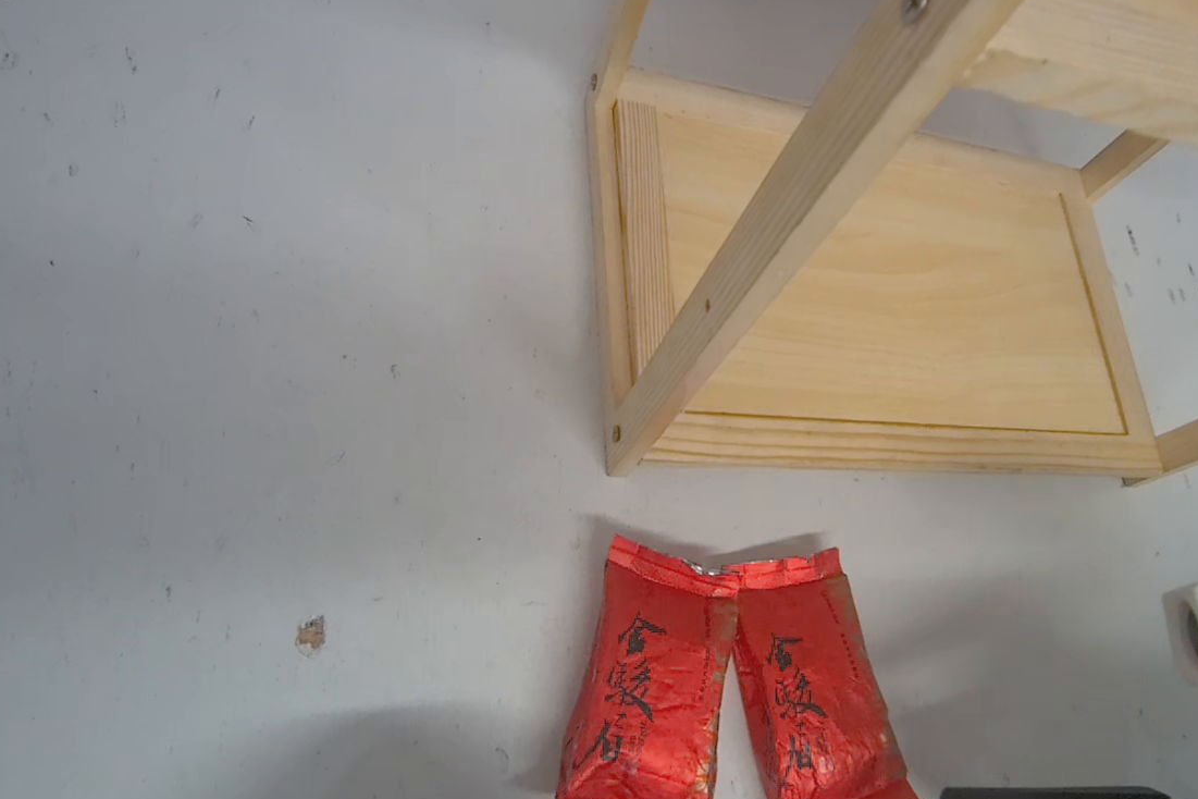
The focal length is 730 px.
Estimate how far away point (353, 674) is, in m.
0.253
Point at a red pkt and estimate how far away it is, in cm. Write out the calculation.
Position in the image: (640, 739)
Edge pixels: (583, 685), (720, 705)
Size in pixels = √((720 − 583)² + (705 − 685)²) = 138 px
Real size ≈ 5.0 cm
Distance = focal length × real size / size in pixels = 730 × 5.0 / 138 = 26.4 cm
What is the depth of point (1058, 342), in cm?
39.7
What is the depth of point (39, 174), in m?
0.267
